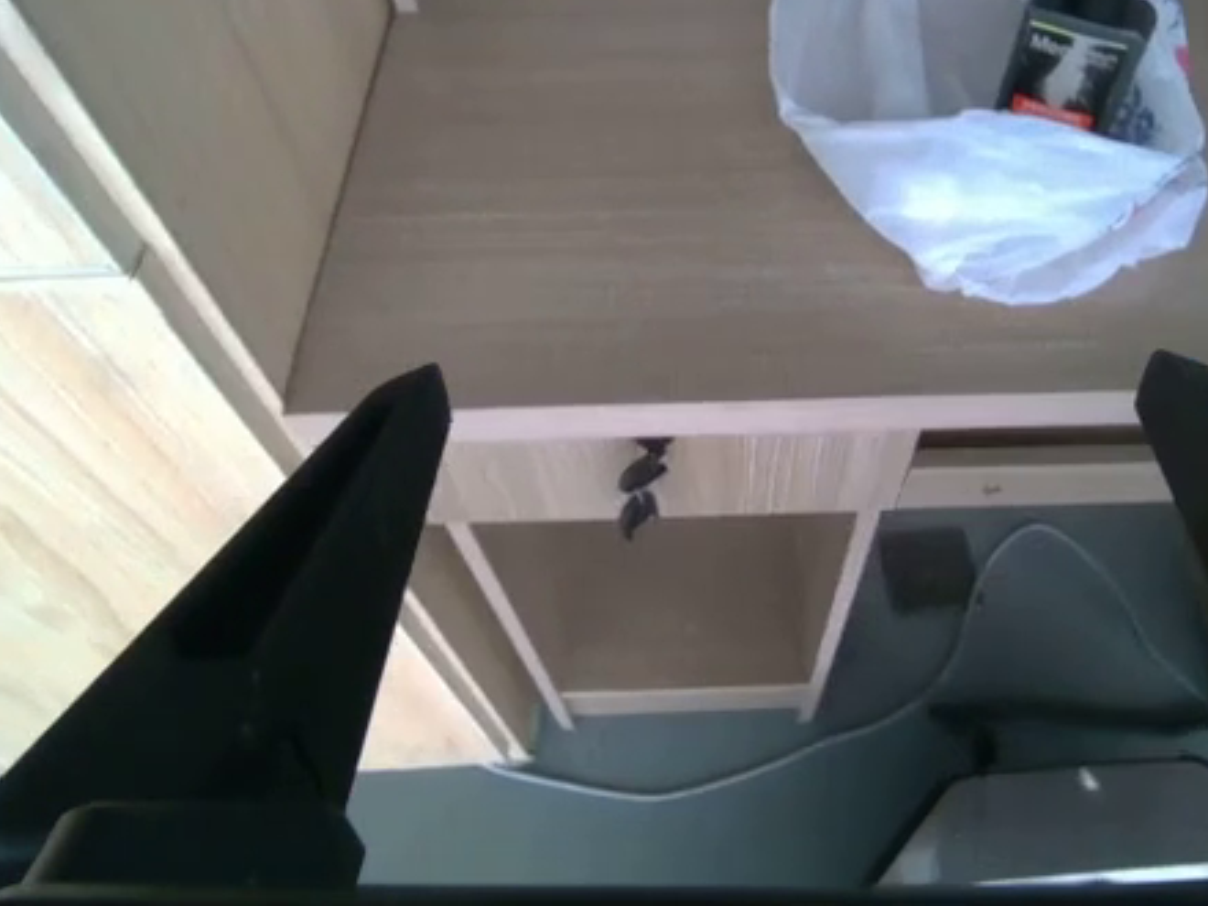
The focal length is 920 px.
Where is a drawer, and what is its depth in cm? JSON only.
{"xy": [739, 476], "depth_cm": 52.0}
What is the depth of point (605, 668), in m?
0.98
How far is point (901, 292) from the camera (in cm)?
47.2
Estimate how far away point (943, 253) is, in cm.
44.3
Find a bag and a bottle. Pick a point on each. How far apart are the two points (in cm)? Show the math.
Bag: at (1019, 204), depth: about 42.9 cm
Bottle: at (1085, 17), depth: about 43.9 cm
Gap in the image plane: about 10.0 cm
Depth gap = 43.9 - 42.9 = 1.0 cm
Distance = sqrt(gap in the image plane^2 + depth gap^2) = sqrt(10.0^2 + 1.0^2) = 10.0 cm
